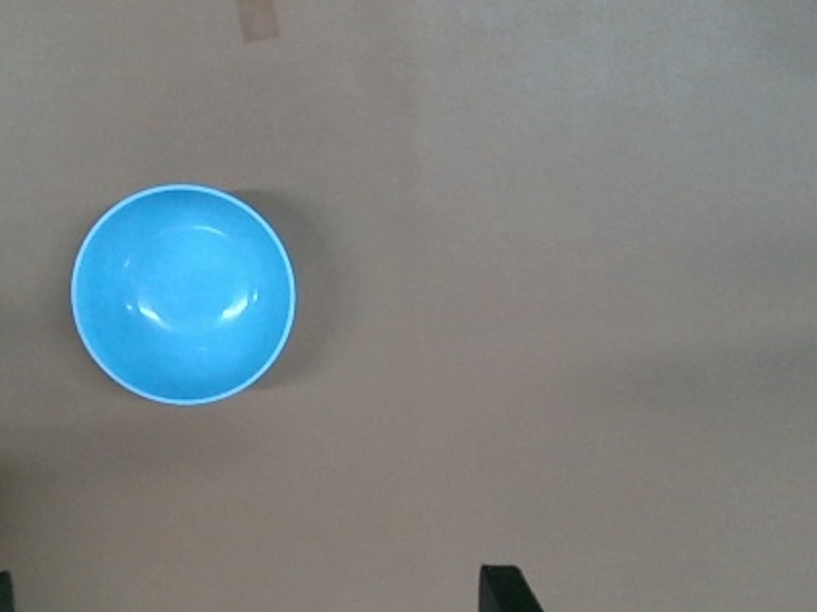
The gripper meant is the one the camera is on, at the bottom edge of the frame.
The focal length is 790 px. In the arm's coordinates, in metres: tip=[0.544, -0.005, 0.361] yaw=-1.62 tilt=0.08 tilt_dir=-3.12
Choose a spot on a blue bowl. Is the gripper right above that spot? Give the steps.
Blue bowl: pixel (183, 276)
Going straight down, the gripper lands at: (280, 297)
Gap right in the picture ≈ -0.064 m
Gap up in the picture ≈ 0.010 m
Picture right, in the arm's axes = (cos(yaw), sin(yaw)) = (cos(-1.62), sin(-1.62)) = (-0.049, -0.999)
Picture up, in the arm's axes = (-sin(yaw), cos(yaw)) = (0.999, -0.049)
Move = gap right * picture right + gap up * picture up = -0.064 * (-0.049, -0.999) + 0.010 * (0.999, -0.049) = (0.013, 0.063) m
Target = tip + move = (0.544, -0.005) + (0.013, 0.063) = (0.557, 0.058) m
Distance to move = sqrt(0.013^2 + 0.063^2) = 0.064 m
Lined up (within 0.02 m)? 0.064 >= 0.02, so no
